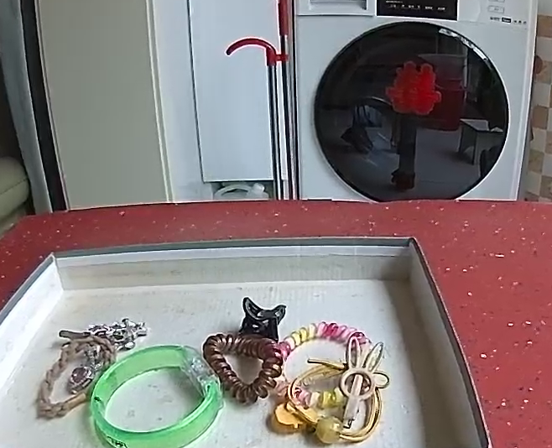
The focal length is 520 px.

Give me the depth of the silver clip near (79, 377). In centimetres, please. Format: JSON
{"result_cm": 29.3}
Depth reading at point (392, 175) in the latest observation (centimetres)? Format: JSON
{"result_cm": 133.4}
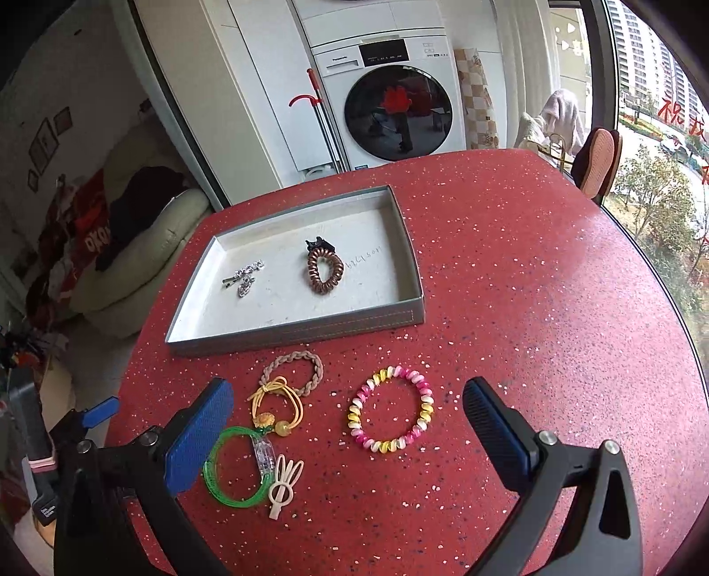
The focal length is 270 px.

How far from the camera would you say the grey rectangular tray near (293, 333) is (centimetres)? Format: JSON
{"result_cm": 24.7}
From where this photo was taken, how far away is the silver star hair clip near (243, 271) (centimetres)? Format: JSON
{"result_cm": 35.1}
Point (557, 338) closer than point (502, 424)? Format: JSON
{"result": false}
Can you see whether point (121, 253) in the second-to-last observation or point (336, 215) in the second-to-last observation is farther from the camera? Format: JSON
{"result": "point (336, 215) in the second-to-last observation"}
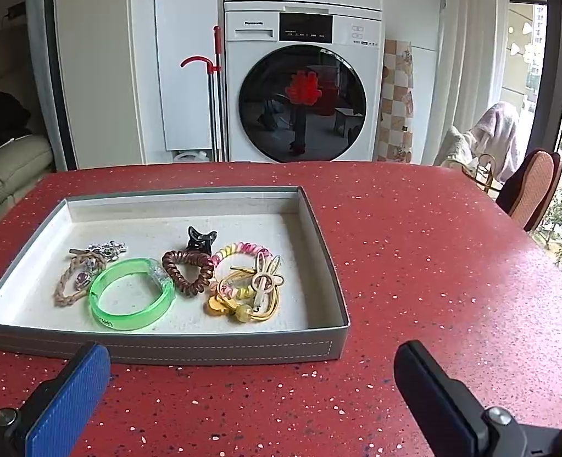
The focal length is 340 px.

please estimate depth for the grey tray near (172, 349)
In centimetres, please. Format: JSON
{"result_cm": 20.3}
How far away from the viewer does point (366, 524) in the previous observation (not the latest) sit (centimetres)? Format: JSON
{"result_cm": 14.6}
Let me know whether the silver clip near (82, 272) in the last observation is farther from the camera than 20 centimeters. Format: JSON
{"result": true}
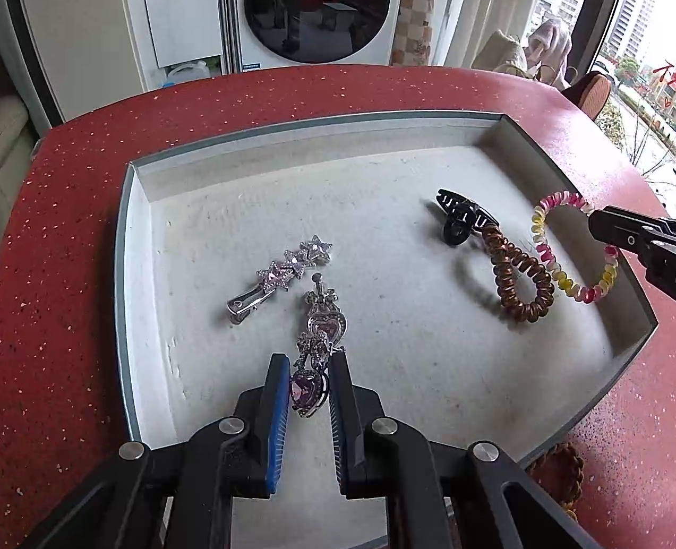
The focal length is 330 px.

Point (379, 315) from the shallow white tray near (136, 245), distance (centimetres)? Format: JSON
{"result_cm": 13.0}
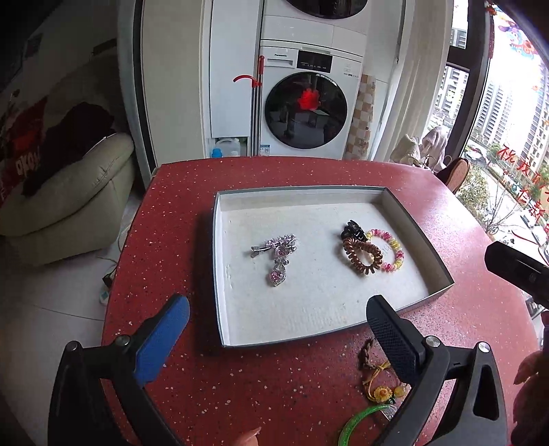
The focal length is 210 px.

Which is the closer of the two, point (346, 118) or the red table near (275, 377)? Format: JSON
{"result": "red table near (275, 377)"}
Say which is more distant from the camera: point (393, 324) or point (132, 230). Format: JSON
{"result": "point (132, 230)"}
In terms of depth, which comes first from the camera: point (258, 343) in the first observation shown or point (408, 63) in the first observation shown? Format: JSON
{"result": "point (258, 343) in the first observation shown"}
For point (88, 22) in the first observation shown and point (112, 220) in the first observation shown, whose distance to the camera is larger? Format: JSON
{"result": "point (88, 22) in the first observation shown"}
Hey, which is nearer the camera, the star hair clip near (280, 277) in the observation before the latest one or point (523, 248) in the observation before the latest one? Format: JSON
{"result": "star hair clip near (280, 277) in the observation before the latest one"}
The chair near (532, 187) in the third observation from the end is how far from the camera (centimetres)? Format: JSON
{"result_cm": 67.3}
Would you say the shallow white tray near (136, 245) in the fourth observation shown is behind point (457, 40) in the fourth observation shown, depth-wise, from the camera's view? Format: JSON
{"result": false}
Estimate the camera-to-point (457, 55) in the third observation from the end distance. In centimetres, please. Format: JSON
{"result_cm": 98.8}
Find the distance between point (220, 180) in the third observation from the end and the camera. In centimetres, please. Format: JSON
{"result_cm": 47.7}
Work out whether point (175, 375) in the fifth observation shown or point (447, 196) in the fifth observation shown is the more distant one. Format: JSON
{"result": "point (447, 196) in the fifth observation shown"}
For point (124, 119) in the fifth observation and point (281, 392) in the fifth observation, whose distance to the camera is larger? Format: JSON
{"result": "point (124, 119) in the fifth observation"}
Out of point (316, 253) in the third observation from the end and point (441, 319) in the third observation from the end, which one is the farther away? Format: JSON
{"result": "point (316, 253) in the third observation from the end"}
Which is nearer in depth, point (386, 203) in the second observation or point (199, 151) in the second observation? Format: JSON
{"result": "point (386, 203) in the second observation"}
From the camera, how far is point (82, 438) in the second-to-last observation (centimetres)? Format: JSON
{"result_cm": 11.0}
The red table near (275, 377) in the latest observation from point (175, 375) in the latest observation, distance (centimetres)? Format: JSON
{"result_cm": 9.7}
